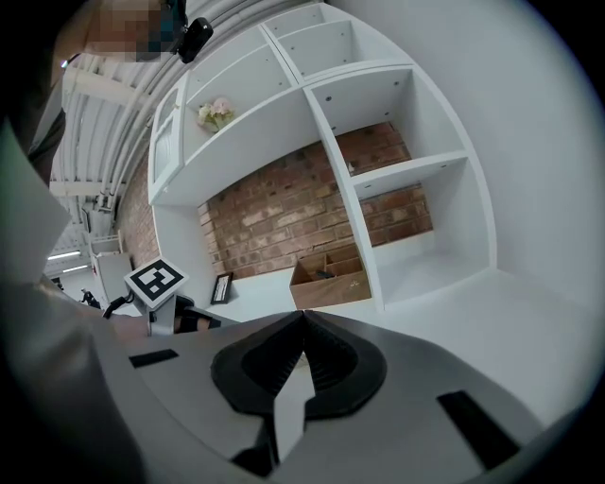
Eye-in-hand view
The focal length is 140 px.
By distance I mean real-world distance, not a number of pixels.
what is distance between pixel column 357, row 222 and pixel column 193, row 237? approx. 72.9 cm
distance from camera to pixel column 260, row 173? approx. 60.9 cm
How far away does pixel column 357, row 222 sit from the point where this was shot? approx. 23.5 cm
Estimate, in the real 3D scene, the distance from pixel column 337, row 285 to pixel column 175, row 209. approx. 74.9 cm
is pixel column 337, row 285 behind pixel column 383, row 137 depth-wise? no
